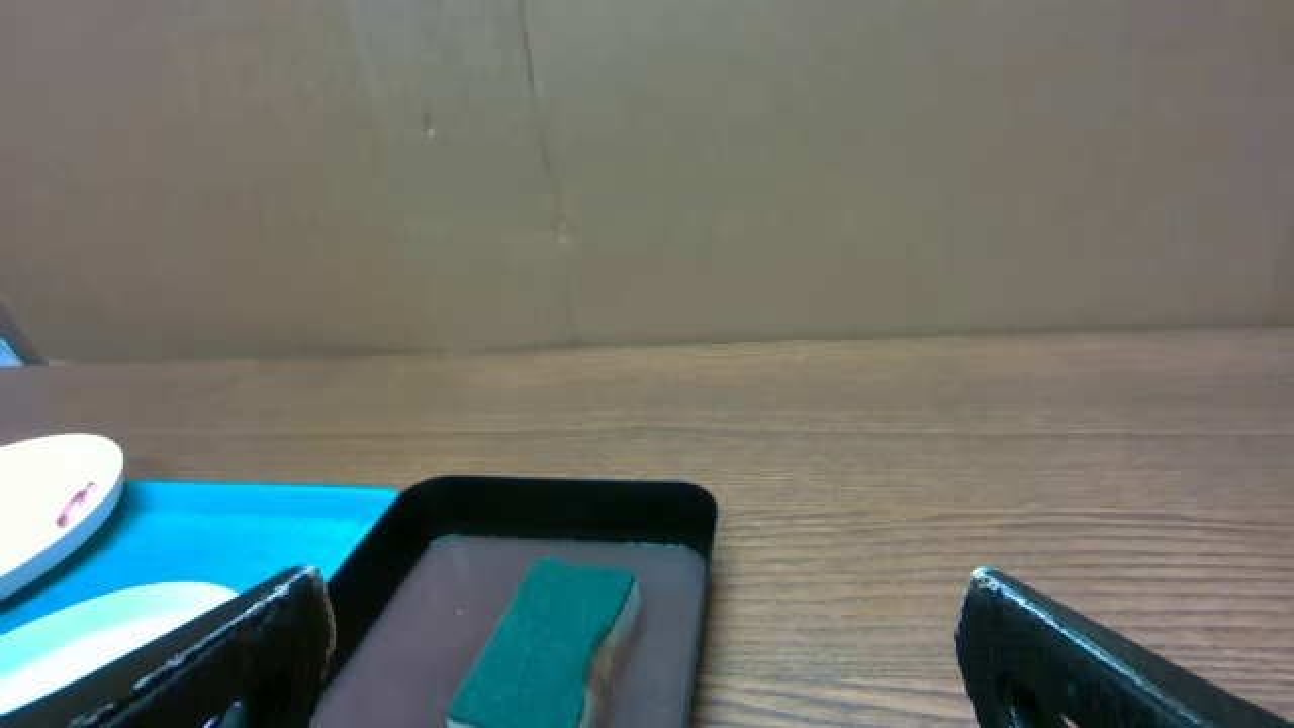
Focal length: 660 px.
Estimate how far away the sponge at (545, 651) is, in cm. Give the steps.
Actual size: about 5.4 cm
Opposite edges: (496, 631), (608, 676)
Size in pixels = sqrt((608 - 496)^2 + (676 - 631)^2) = 121 px
Distance = focal length * actual size / size in pixels = 660 * 5.4 / 121 = 29.5 cm
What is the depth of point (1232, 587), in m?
0.309
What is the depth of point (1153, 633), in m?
0.291
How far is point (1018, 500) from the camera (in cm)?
38.2
